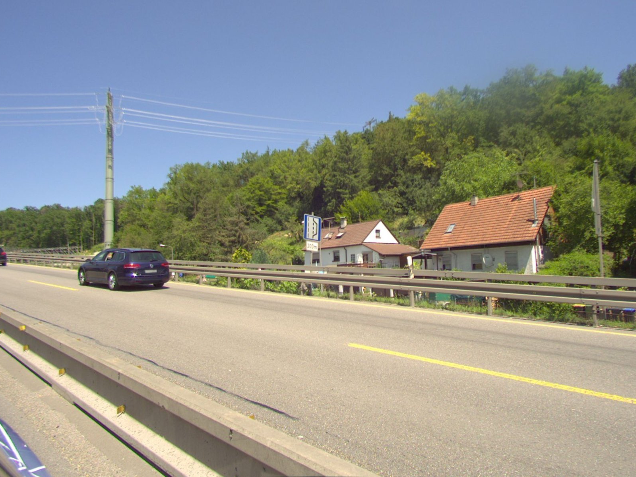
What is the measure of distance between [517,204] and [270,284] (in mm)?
26586

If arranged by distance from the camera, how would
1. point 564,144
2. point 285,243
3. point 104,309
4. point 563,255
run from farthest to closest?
point 285,243, point 564,144, point 563,255, point 104,309

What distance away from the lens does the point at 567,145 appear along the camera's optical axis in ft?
175

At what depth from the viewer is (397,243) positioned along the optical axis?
49.4m

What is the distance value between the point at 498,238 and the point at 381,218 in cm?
2569

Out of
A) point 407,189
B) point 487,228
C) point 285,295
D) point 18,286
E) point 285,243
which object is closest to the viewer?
point 285,295

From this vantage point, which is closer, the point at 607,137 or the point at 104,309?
the point at 104,309

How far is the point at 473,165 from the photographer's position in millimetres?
44907

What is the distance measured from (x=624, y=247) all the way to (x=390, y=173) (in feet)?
149

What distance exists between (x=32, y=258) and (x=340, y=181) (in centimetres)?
4558

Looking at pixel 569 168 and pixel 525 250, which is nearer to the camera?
pixel 525 250

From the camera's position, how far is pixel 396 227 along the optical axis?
214ft

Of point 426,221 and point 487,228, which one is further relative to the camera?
point 426,221

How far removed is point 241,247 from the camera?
50569mm

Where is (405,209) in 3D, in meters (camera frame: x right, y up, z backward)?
(15.33, 4.95, -69.44)

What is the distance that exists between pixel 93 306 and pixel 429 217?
48038 millimetres

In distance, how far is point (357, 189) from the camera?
66.8 meters

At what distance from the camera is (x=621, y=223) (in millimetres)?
26588

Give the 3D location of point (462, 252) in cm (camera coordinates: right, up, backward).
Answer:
(1273, -121, -3485)

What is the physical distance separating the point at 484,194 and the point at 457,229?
9.69 m

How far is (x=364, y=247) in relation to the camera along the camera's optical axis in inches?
1756

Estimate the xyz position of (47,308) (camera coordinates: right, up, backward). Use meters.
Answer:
(-6.67, -1.67, -9.81)

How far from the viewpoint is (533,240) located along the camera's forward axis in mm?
28930
